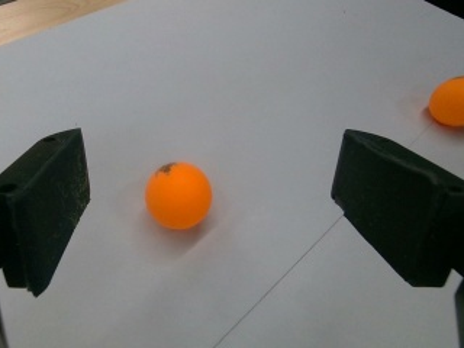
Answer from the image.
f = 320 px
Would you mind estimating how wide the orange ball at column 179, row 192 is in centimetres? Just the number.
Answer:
4
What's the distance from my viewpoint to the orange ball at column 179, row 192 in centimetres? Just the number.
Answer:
17
